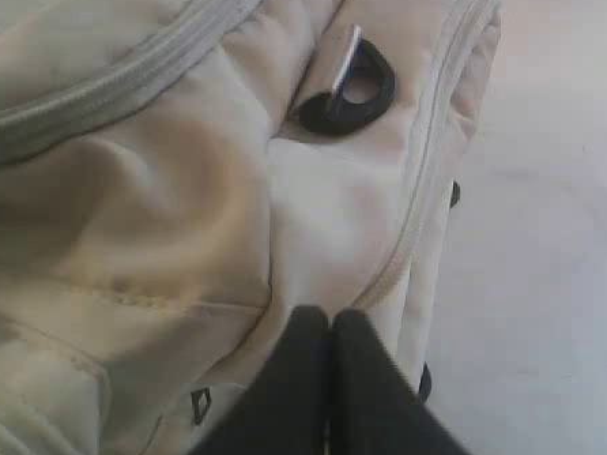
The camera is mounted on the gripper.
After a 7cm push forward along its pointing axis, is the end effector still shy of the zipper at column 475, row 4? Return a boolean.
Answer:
True
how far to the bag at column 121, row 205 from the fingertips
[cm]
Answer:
Around 6.5cm
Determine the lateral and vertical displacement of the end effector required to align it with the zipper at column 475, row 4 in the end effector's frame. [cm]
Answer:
Right by 6.0cm, then up by 4.3cm
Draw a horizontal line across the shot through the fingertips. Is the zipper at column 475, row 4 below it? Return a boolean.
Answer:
False
